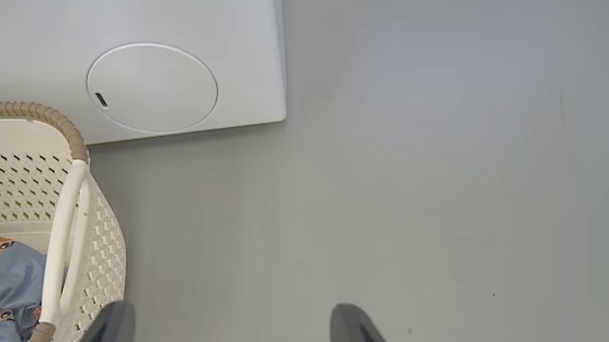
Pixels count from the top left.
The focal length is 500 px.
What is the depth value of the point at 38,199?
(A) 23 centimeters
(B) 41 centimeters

B

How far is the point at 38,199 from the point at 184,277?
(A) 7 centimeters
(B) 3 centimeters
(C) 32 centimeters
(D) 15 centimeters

D

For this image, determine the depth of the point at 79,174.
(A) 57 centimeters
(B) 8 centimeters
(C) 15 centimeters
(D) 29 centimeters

D

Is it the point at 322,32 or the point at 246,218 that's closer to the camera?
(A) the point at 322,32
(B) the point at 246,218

B

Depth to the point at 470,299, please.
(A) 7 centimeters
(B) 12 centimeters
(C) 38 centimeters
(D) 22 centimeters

C

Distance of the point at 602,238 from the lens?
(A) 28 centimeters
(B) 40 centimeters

B

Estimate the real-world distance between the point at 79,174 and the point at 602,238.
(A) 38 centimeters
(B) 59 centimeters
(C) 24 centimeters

A

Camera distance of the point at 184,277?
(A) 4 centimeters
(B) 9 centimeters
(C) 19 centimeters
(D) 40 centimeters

D

